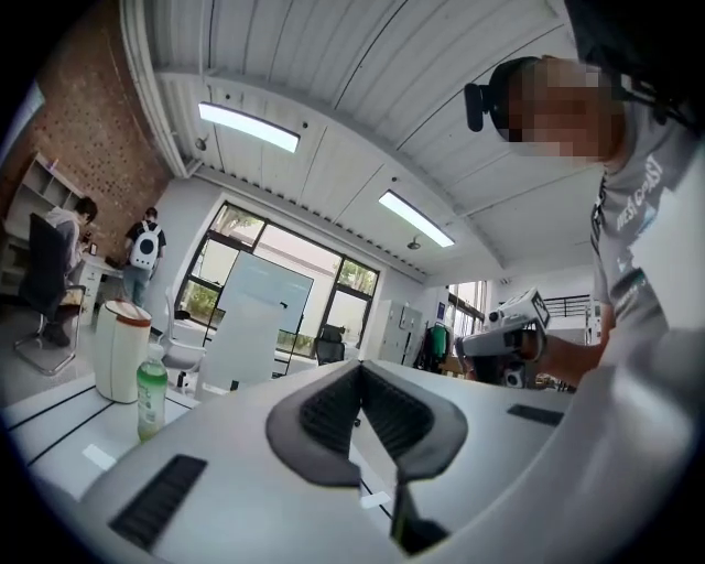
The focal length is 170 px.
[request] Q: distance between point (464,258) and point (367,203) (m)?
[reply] roughly 2.15m
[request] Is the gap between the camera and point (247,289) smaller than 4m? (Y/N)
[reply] Y
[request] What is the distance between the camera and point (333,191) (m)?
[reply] Point (333,191) sits about 2.24m away.
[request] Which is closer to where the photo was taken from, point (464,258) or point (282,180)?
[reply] Point (282,180) is nearer the lens.
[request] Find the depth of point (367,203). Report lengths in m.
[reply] I'd estimate 2.33m.
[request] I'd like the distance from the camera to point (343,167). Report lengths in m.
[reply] 1.81m.
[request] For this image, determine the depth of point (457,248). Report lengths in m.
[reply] Maybe 2.68m.
